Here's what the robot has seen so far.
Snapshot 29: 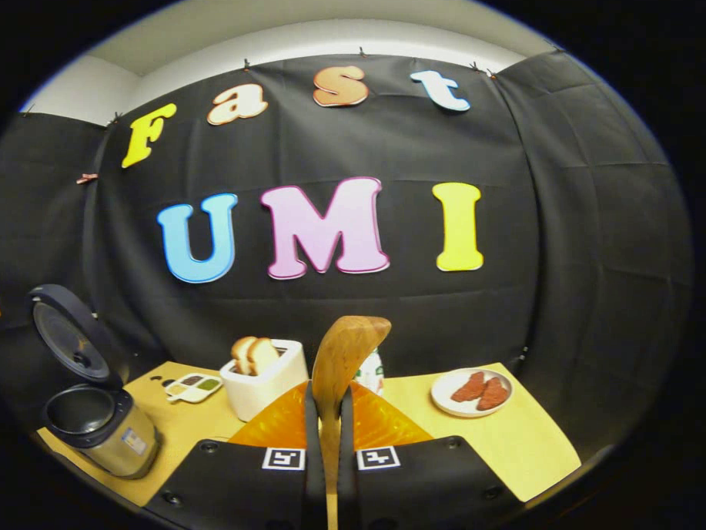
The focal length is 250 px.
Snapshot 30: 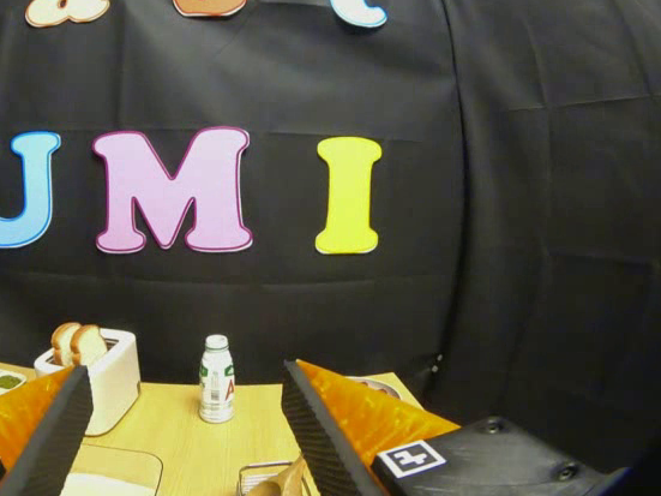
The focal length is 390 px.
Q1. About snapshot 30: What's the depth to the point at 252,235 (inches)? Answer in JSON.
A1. {"result_in": 33.2}

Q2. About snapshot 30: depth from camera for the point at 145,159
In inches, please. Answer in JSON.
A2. {"result_in": 29.3}

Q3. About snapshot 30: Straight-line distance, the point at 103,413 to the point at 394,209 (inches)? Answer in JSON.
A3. {"result_in": 31.8}

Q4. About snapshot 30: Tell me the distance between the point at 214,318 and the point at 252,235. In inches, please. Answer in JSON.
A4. {"result_in": 9.2}

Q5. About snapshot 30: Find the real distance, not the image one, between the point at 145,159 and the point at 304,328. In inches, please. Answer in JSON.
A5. {"result_in": 23.0}

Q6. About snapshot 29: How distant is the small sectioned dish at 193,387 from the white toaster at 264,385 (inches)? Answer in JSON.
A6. {"result_in": 13.1}

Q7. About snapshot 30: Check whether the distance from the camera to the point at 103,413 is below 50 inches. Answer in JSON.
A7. {"result": true}

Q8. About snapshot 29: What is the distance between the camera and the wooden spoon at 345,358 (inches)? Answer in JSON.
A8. {"result_in": 3.9}

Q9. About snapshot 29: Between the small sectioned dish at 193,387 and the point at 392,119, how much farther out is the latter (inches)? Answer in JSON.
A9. {"result_in": 7.5}

